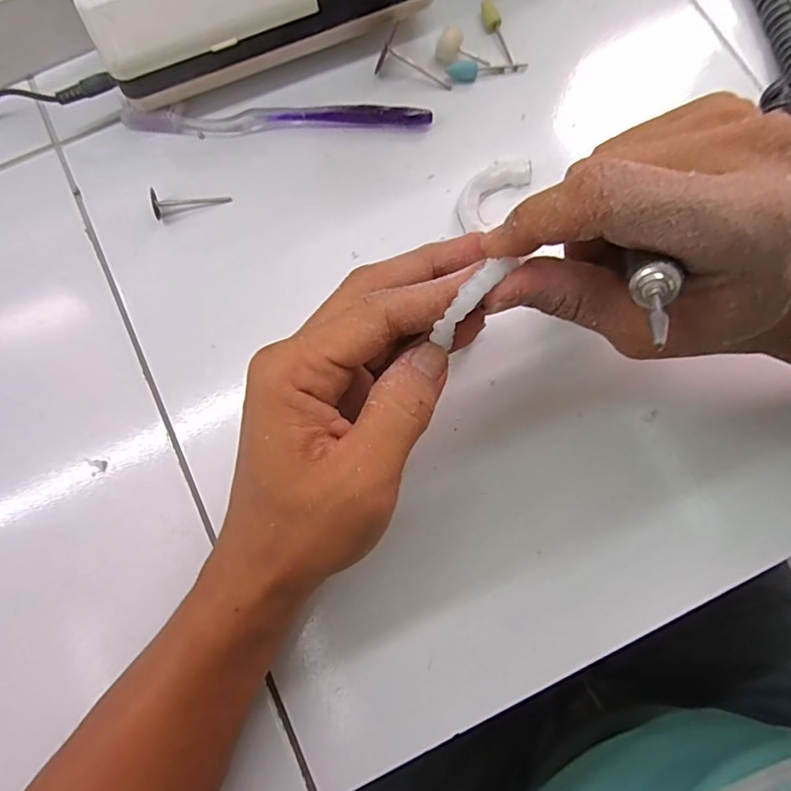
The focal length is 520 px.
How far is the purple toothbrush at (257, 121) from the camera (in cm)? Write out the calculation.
Opposite edges: (123, 123), (432, 119)
Real span across the view: about 18.7 cm
Apparent span = sqrt((432 - 123)^2 + (123 - 119)^2) = 309 px
Distance = focal length * real span / apparent span = 520 * 18.7 / 309 = 31.5 cm
